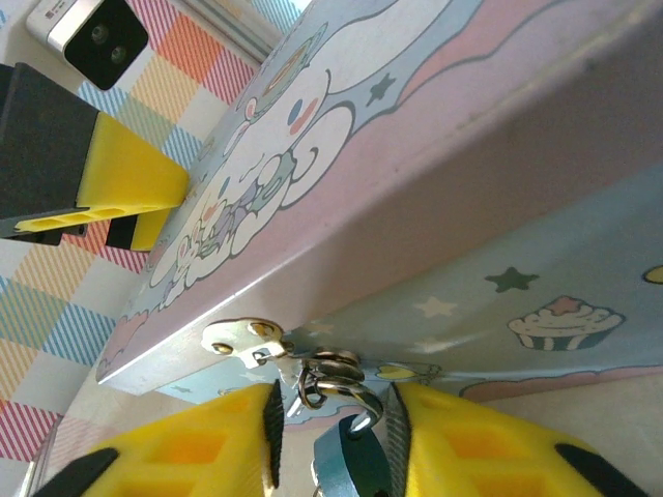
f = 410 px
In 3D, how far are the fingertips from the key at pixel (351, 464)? 2.5 cm
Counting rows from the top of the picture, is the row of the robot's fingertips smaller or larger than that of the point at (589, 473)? smaller
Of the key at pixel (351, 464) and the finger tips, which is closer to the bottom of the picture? the key at pixel (351, 464)
